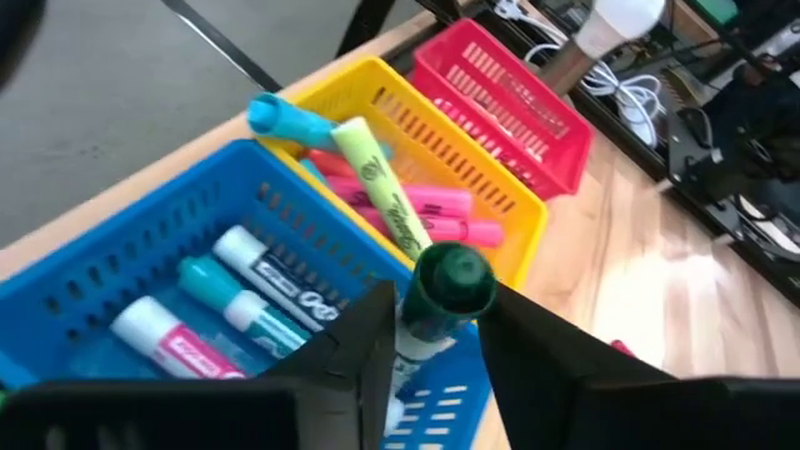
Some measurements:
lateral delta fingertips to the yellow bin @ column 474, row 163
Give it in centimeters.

Roughly 3.6 cm right for the yellow bin @ column 474, row 163.

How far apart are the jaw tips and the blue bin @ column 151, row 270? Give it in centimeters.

About 12.8 cm from the blue bin @ column 151, row 270.

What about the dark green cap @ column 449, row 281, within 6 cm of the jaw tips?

Yes.

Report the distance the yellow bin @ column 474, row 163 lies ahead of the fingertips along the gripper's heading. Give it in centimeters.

Close to 16.4 cm.

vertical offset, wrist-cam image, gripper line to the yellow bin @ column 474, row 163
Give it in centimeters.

Move 0.6 cm up.

